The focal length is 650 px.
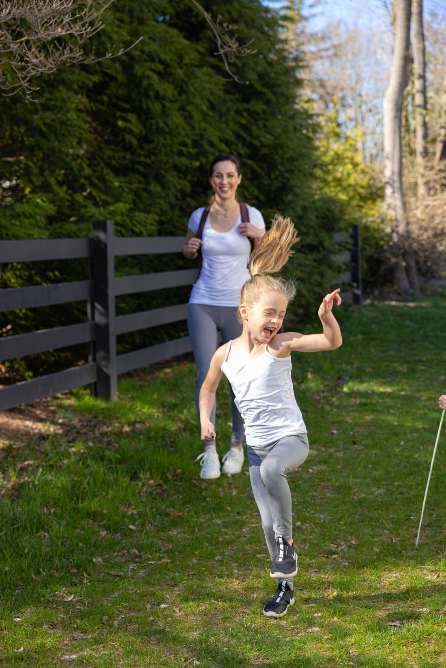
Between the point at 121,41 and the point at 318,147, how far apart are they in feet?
15.2

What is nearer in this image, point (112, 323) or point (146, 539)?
point (146, 539)

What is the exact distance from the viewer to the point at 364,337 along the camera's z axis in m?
10.6

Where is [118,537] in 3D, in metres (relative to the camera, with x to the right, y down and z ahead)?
(-0.65, 1.26, 4.02)

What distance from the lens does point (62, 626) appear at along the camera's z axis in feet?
9.98

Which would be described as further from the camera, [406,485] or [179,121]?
[179,121]

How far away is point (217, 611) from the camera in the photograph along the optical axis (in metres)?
3.16

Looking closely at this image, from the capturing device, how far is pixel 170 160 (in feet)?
28.4

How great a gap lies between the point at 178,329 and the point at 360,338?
305cm

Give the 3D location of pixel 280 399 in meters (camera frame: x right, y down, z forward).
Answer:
(0.27, 0.31, 3.04)

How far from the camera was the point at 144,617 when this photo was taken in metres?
3.12

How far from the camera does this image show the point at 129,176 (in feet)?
27.8

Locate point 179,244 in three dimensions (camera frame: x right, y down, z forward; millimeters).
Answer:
(-550, -1136, 8234)

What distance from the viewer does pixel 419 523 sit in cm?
401

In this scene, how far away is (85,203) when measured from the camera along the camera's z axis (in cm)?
779

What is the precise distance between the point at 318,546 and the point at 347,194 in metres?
13.0

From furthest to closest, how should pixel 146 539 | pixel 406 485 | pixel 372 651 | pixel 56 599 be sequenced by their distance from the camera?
pixel 406 485 > pixel 146 539 > pixel 56 599 > pixel 372 651

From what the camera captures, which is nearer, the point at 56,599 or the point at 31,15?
the point at 56,599

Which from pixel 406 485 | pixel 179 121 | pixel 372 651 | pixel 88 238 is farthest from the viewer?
pixel 179 121

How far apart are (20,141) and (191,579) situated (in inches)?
216

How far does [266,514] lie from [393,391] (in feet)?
15.4

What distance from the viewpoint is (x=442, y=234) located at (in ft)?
51.0

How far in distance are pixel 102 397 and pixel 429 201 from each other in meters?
11.0
